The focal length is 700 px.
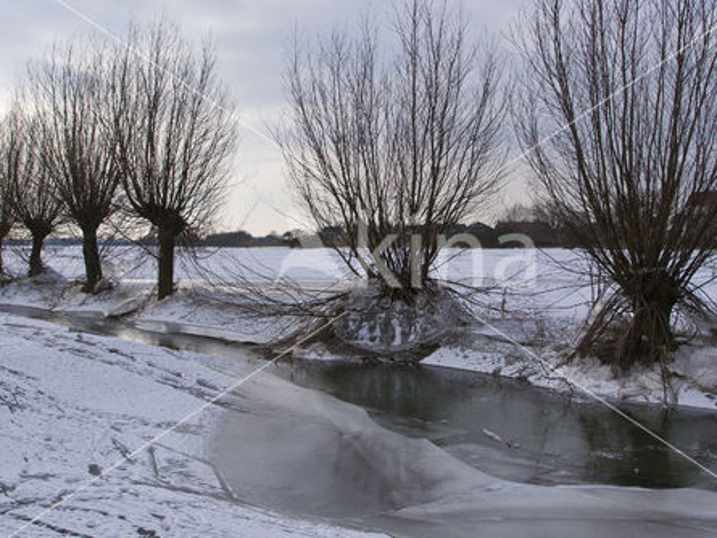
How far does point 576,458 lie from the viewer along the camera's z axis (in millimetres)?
7697

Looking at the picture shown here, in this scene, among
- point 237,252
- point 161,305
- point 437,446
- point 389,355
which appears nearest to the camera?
point 437,446

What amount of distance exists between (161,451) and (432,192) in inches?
402

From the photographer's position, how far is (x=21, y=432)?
6.63 m

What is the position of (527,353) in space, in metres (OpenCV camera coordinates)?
(3.26, 1.63, 13.34)

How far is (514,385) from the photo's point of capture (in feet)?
40.4

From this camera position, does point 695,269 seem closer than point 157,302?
Yes

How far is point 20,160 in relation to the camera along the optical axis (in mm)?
30761

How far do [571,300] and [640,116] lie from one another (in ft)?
30.1

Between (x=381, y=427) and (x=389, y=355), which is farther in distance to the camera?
(x=389, y=355)

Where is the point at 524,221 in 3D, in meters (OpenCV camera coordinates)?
(4.46, -1.27, 18.55)

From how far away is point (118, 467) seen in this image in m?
6.23

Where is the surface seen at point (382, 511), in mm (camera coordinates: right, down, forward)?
(207, 2014, 5885)

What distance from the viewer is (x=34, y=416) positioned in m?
7.23

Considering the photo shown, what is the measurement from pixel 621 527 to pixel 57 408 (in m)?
5.73

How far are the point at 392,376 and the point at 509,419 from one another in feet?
13.0

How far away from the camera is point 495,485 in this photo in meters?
6.67

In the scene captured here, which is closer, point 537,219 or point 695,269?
point 695,269

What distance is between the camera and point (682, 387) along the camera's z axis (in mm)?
10749

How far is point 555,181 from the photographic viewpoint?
41.8 feet

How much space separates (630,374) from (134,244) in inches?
710

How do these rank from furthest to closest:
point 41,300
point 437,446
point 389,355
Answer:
point 41,300, point 389,355, point 437,446

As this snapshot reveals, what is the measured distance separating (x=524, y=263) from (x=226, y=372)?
52.3 feet
